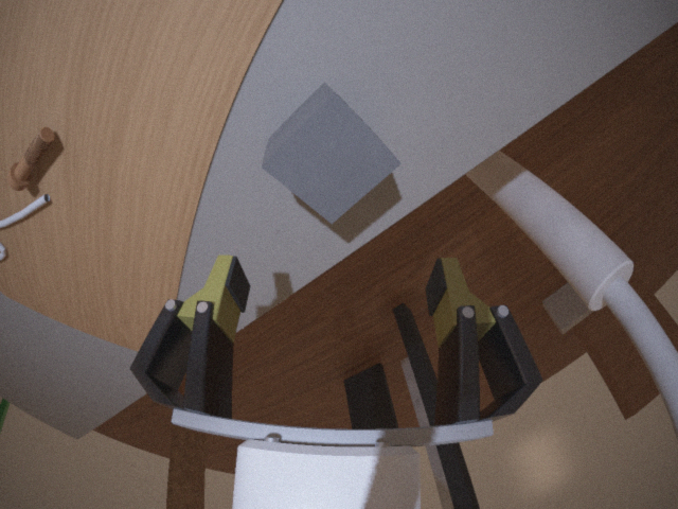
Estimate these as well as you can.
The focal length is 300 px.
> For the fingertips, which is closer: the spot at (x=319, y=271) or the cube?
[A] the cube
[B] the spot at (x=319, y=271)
[A]
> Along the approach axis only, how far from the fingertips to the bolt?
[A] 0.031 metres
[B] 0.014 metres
[A]
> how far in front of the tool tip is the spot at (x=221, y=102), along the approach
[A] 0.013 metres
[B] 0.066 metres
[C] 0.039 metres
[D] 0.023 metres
[B]
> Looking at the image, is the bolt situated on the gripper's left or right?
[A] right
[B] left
[B]
